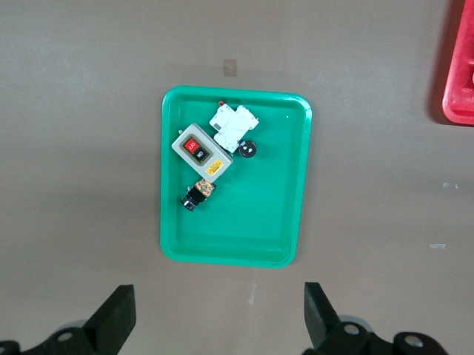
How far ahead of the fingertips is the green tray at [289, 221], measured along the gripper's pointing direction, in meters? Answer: 0.390 metres
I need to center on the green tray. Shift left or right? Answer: Right
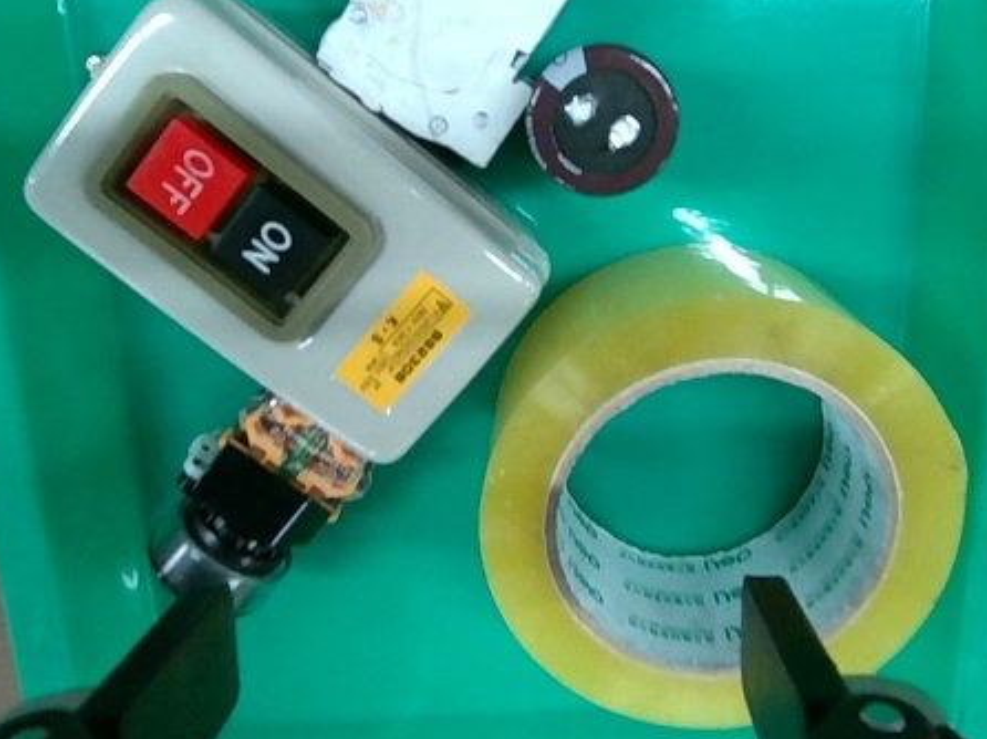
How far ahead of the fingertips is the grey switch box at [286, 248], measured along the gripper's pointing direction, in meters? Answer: 0.014 metres
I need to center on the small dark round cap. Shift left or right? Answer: Right
